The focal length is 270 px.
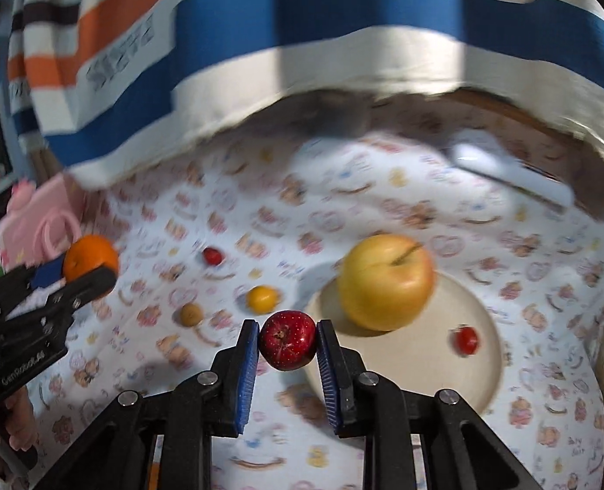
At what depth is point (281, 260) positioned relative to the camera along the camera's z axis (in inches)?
12.95

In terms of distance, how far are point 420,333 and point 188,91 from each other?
0.286 m

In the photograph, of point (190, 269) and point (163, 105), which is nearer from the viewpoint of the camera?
point (163, 105)

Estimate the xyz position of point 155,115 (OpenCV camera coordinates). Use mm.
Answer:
(-150, -138, 226)

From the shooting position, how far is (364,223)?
0.892ft

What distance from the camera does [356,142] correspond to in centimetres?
24.8

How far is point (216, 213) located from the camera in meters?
0.342

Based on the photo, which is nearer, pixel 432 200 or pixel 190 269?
pixel 432 200

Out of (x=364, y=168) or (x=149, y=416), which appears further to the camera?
(x=364, y=168)

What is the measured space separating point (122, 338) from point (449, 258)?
365 millimetres

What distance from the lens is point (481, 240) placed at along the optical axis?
232 mm

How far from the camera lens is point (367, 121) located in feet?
0.869

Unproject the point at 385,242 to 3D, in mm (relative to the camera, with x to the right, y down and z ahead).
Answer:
(74, -3, 228)

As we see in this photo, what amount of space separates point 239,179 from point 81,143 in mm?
254

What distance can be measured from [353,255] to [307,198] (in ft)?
0.272

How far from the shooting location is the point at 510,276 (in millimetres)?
245

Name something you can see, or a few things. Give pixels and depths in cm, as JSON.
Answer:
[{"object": "small red fruit", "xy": [287, 340], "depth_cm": 10.6}, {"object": "yellow apple", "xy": [386, 287], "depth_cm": 19.7}, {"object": "plate", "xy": [483, 378], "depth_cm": 17.9}, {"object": "cherry tomato", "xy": [466, 340], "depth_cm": 20.5}]

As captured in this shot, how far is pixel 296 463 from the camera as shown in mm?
146
